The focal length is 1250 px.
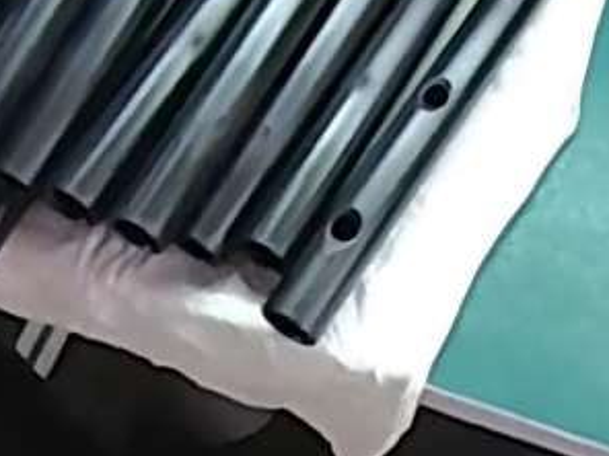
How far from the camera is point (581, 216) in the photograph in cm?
46.1

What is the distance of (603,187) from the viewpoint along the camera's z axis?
0.47 meters

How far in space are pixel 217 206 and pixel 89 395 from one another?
0.73 metres

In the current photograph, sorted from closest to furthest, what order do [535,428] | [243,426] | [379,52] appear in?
[535,428] < [379,52] < [243,426]

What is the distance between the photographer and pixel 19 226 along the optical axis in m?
0.47

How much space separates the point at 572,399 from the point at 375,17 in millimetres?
164

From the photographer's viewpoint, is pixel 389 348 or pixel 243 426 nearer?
pixel 389 348

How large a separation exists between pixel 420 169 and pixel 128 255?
0.11 meters

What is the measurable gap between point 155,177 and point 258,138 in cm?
4.1

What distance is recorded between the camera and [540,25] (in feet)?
1.63

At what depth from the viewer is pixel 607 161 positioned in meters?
0.47

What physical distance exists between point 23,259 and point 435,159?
15.8 cm

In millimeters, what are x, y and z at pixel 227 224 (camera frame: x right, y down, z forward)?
(-27, -1, 454)

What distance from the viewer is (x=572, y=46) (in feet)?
1.65

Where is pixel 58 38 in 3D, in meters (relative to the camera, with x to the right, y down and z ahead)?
(-0.088, -0.069, 0.462)

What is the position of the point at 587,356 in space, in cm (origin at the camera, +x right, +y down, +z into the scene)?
(10.0, 4.6, 44.0)

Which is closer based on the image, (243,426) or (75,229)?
(75,229)

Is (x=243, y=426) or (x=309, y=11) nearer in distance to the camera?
(x=309, y=11)

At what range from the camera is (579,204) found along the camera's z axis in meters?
0.46

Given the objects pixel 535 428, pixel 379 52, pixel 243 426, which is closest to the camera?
pixel 535 428

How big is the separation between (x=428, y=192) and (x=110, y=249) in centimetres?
11.9

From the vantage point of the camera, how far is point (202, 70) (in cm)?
46.3

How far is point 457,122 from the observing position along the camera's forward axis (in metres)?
0.47
